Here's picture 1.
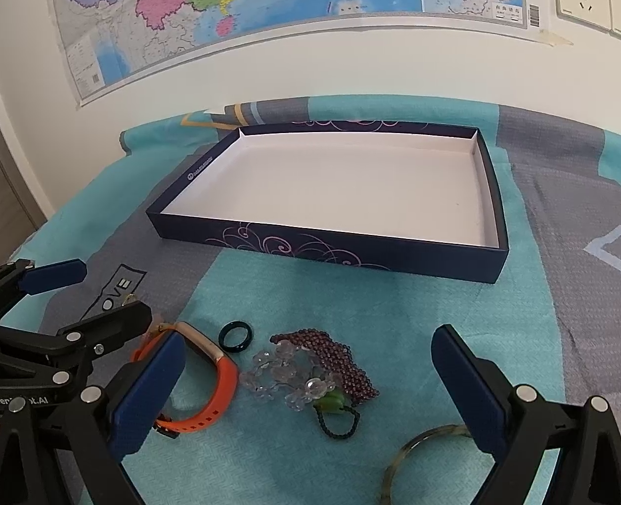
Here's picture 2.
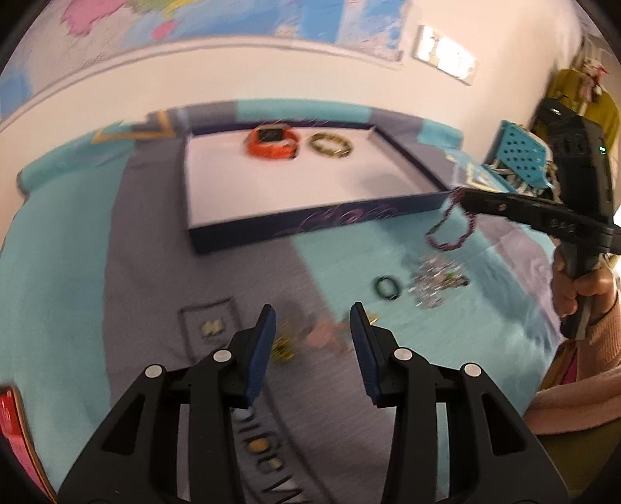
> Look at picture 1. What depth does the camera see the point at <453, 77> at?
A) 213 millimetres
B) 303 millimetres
B
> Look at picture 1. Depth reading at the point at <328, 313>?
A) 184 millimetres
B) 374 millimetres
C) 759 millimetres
A
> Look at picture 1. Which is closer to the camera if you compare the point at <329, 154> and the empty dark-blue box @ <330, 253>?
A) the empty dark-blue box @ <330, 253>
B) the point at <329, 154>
A
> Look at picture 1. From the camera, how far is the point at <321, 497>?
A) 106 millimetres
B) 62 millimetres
A
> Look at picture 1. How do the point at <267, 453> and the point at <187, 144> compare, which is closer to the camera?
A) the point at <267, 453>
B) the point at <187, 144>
A
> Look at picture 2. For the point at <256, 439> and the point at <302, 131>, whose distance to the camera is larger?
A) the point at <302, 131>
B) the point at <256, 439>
A
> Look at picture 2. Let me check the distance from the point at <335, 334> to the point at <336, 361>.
20 millimetres
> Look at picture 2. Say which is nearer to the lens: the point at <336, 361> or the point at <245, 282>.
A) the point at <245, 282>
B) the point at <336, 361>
B
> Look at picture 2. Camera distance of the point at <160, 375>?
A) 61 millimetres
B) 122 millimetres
A
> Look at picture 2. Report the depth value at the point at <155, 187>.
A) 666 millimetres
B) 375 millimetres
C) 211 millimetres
C
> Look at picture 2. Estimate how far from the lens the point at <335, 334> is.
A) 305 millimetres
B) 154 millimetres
B
